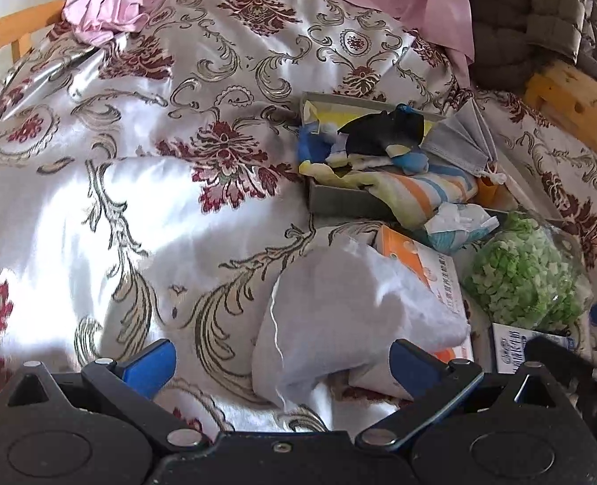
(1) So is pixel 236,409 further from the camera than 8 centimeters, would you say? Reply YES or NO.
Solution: YES
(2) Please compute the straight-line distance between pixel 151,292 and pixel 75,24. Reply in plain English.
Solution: Close to 60.5 centimeters.
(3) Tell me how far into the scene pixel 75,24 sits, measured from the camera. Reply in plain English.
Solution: Looks like 42.6 centimeters.
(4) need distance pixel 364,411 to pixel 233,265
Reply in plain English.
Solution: roughly 14.0 centimeters
